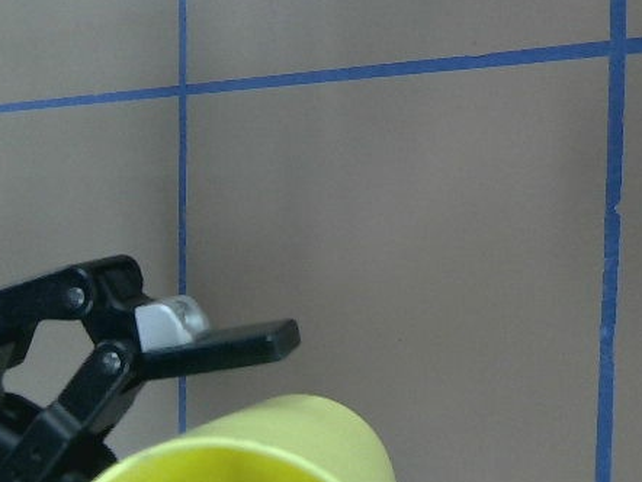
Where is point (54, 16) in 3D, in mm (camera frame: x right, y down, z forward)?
(-302, -255, 762)

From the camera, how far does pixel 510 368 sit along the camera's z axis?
47.8 cm

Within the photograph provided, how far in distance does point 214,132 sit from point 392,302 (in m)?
0.239

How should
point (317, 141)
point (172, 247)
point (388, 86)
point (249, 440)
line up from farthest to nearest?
point (172, 247) > point (317, 141) > point (388, 86) > point (249, 440)

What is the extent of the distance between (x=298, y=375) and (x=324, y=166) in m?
0.184

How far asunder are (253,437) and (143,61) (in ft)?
1.935

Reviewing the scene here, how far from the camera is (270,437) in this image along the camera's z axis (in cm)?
16.5

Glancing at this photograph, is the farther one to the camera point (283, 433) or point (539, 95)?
point (539, 95)

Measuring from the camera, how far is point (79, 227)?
763mm

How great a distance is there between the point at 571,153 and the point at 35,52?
0.630 meters

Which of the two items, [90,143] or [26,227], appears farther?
[26,227]

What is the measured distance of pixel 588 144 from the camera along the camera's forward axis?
0.434 m

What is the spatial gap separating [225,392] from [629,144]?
0.419m

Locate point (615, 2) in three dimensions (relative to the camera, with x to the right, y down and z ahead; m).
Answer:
(0.189, -0.154, 0.417)

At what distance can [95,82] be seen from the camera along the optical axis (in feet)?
2.388

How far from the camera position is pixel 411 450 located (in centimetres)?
53.1

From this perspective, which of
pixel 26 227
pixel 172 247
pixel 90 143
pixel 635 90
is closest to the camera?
pixel 635 90

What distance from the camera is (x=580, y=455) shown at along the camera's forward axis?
1.489ft

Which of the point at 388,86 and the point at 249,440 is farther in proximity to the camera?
the point at 388,86

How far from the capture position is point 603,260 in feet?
1.426

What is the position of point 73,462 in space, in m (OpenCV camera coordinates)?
(-0.083, 0.074, 0.231)

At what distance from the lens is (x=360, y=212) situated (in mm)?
542

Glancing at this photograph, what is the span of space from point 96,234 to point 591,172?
0.527m
